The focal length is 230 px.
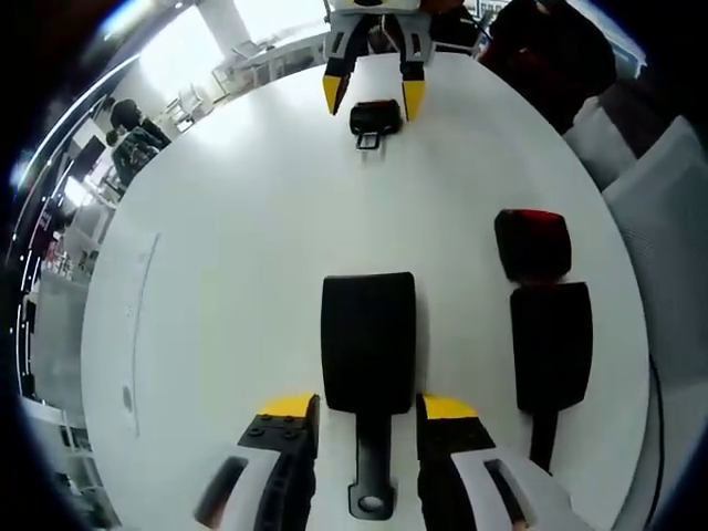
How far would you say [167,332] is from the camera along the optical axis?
180 mm

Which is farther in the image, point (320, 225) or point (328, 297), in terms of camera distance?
point (320, 225)

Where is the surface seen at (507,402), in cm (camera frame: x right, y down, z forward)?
(8.7, 7.3, 11.1)

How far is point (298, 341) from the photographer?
5.93 inches

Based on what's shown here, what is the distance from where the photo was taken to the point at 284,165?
0.22 m

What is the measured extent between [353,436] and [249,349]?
0.320ft

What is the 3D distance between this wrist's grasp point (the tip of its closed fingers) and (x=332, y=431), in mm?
44

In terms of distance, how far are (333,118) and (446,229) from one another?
0.682 feet

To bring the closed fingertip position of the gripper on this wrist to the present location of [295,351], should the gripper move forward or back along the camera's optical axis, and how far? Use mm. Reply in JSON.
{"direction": "forward", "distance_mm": 33}

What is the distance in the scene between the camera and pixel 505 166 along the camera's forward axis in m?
0.17

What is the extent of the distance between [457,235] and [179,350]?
267mm

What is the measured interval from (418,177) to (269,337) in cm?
17.2

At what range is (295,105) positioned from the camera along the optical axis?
0.28 meters

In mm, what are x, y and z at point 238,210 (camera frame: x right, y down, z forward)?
(-132, -75, 210)

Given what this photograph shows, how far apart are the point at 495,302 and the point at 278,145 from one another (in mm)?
284

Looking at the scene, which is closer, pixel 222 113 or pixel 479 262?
pixel 479 262

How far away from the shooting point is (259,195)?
8.26 inches

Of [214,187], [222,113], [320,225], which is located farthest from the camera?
[222,113]

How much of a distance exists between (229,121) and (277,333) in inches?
18.10

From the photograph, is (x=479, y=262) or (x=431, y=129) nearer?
(x=479, y=262)

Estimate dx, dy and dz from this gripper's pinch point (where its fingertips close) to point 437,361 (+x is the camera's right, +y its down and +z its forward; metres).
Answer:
(0.040, -0.012, 0.014)

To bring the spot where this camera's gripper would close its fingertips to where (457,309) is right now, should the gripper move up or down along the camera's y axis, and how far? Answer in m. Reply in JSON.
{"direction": "up", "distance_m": 0.042}

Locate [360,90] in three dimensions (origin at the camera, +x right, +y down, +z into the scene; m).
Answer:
(-0.008, -0.287, 0.261)

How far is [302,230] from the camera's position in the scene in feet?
0.59

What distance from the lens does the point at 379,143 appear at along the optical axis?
7.92 inches

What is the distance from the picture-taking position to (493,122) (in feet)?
0.63

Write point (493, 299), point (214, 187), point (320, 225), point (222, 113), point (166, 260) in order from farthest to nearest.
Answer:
point (222, 113) > point (214, 187) > point (166, 260) > point (320, 225) > point (493, 299)
